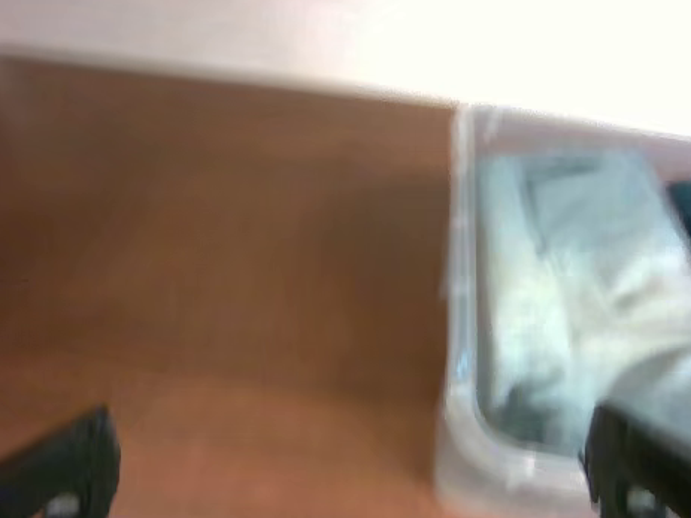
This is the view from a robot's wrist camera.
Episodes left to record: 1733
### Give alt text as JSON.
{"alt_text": "Blurry gripper view of a clear bin of pale, fabric-like items on a brown surface"}

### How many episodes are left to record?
There are 1733 episodes left to record.

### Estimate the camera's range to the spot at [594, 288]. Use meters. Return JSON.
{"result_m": 0.295}

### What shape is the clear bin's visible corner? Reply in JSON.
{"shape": "rounded"}

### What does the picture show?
A blurry view of a brown surface with a clear plastic bin holding pale blue-grey and whitish fabric-like items at the right, and dark gripper fingers at the bottom corners.

